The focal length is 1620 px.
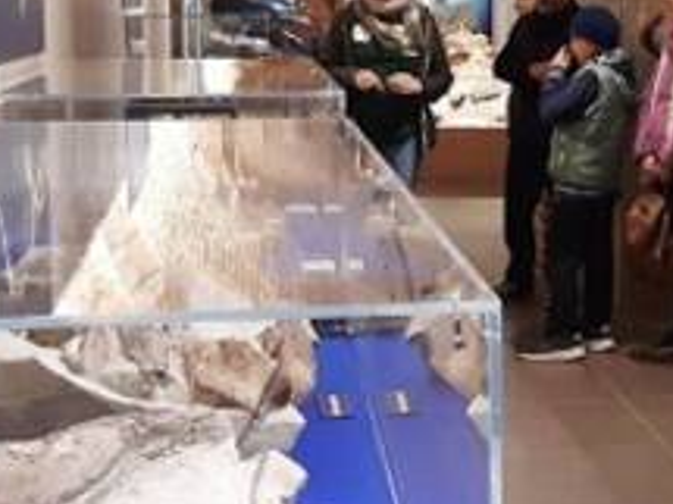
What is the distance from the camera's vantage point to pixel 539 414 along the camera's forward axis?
18.2ft

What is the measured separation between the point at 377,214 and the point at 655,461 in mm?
3201

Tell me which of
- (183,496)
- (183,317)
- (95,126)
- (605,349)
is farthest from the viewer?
(605,349)

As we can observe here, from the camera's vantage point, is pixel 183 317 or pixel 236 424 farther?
pixel 236 424

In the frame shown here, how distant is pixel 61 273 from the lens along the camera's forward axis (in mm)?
1546

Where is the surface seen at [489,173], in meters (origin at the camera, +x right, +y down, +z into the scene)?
(1.12, -0.57, 11.80)

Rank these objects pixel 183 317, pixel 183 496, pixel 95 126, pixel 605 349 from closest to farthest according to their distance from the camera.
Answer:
pixel 183 317, pixel 183 496, pixel 95 126, pixel 605 349

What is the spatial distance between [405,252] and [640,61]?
6.74 metres

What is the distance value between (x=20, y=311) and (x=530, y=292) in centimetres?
647

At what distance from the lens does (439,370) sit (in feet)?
5.20

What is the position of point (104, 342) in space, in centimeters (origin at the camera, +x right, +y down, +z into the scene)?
(-23, 9, 168)

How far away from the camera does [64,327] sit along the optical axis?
136 cm

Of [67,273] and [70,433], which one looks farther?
[70,433]

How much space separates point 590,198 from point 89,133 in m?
3.31

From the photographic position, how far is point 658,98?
603 cm

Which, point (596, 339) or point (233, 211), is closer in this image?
point (233, 211)

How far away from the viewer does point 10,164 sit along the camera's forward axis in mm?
2784

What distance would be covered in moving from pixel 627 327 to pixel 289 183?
493 centimetres

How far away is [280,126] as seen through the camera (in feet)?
11.7

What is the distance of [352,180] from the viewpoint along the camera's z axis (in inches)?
91.3

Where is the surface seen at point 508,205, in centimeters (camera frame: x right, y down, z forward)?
(83, -23, 777)

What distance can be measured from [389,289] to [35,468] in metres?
0.65

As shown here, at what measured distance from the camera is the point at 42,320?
1326 millimetres
